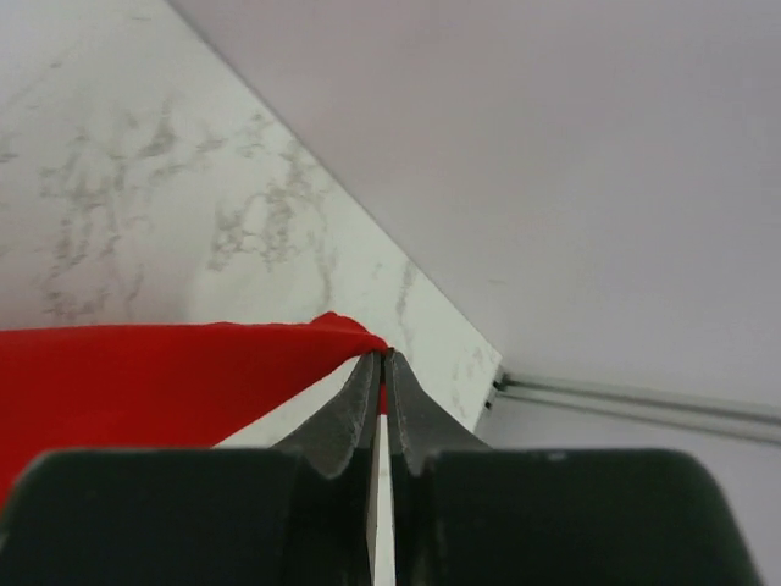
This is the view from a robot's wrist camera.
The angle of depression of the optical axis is 47 deg.
